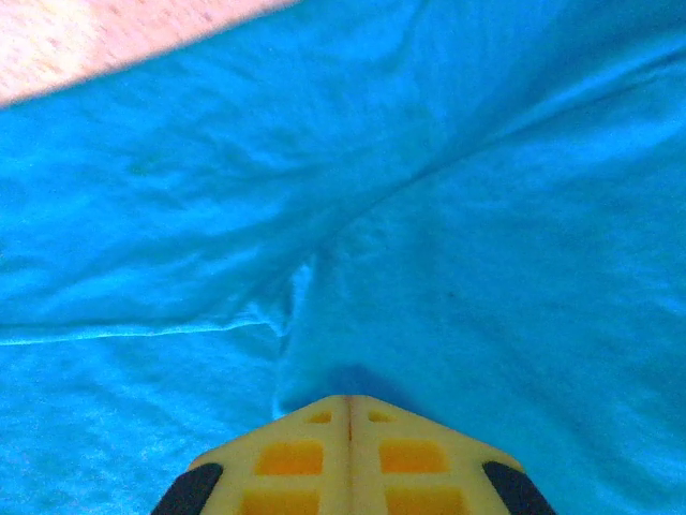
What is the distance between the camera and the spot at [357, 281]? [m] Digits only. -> 0.162
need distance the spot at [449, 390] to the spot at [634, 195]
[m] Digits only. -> 0.090
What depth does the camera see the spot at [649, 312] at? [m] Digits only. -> 0.134
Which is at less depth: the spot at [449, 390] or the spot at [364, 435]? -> spot at [364, 435]
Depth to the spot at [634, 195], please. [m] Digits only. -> 0.134
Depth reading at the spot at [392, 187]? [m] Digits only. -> 0.158
